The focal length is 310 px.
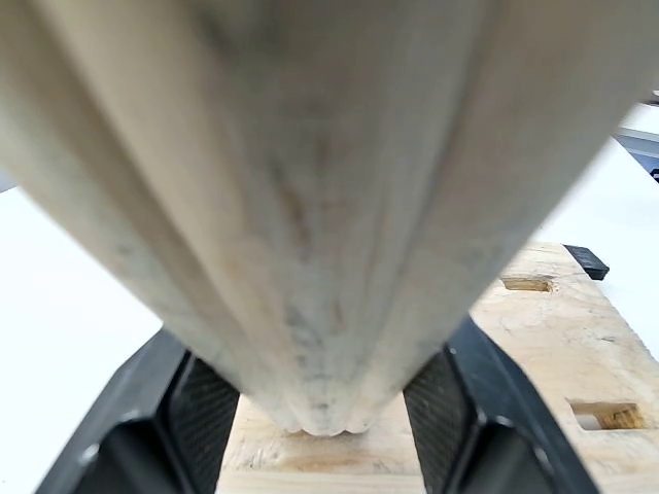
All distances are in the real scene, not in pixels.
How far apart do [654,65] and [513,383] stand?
5.1 cm

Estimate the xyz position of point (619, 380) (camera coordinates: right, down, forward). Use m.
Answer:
(0.121, 0.049, 0.129)

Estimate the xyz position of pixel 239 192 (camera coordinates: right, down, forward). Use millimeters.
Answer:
(-10, -8, 34)

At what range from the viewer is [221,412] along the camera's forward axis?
0.228 feet

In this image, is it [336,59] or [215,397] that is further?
[215,397]

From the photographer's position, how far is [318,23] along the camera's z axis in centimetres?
2.5

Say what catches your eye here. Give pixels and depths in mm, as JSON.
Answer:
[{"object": "leg", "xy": [308, 205], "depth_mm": 34}]

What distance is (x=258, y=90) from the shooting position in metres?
0.028

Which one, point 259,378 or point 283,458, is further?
point 283,458

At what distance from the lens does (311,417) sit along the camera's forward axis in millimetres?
82

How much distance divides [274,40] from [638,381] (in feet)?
0.600

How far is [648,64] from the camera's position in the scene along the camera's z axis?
0.091 feet

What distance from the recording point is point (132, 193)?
3.5 centimetres

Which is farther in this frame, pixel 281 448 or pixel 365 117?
pixel 281 448

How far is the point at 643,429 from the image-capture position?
115 mm

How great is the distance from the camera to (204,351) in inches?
2.40

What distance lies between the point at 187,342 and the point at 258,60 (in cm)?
5.0

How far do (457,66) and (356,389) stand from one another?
0.062 m
